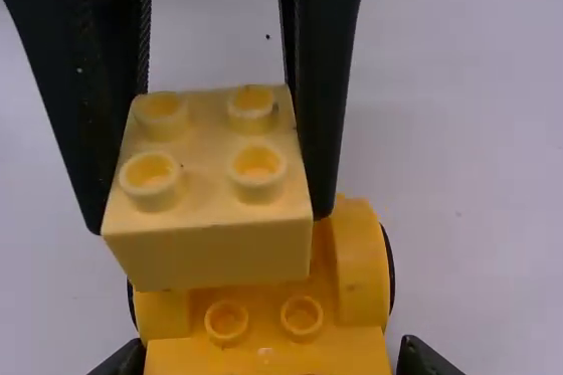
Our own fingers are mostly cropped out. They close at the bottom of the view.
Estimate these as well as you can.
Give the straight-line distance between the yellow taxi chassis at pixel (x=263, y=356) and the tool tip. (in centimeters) About 1.5 cm straight-line.
